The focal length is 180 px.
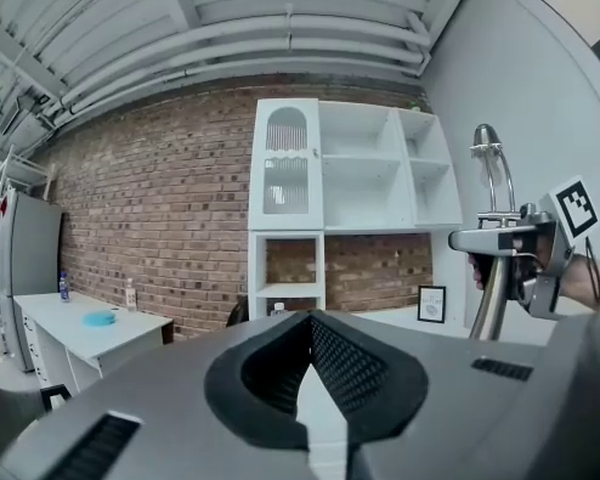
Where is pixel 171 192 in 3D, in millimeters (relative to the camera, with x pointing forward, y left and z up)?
(1025, 836, 287)

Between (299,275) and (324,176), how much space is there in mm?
550

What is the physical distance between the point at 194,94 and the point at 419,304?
7.087 feet

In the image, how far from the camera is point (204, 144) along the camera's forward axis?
1.04 meters

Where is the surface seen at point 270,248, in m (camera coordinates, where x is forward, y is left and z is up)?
(1.011, 0.164, -0.048)

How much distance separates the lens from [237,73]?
1078mm

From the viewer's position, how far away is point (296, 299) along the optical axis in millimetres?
1001

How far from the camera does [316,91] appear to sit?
41.97 inches

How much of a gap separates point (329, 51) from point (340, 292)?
1.64m

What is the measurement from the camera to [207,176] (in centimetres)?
103.0

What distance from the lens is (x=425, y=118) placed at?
0.76 meters

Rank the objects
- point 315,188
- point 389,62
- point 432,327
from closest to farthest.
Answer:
point 315,188, point 432,327, point 389,62

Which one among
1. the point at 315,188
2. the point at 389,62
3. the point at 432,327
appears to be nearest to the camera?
the point at 315,188

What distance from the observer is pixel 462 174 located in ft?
3.11

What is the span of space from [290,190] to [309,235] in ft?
0.64

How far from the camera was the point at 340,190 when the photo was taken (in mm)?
960

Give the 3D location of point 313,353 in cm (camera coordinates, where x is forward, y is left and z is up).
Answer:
(10.5, -0.8, -6.9)

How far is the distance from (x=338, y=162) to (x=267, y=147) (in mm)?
321

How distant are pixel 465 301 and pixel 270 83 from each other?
73.69 inches

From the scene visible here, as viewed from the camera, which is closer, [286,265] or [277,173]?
[277,173]

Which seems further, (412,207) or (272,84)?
(272,84)

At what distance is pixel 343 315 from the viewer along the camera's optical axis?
0.358ft

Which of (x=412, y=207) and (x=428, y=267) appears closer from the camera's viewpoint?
(x=412, y=207)
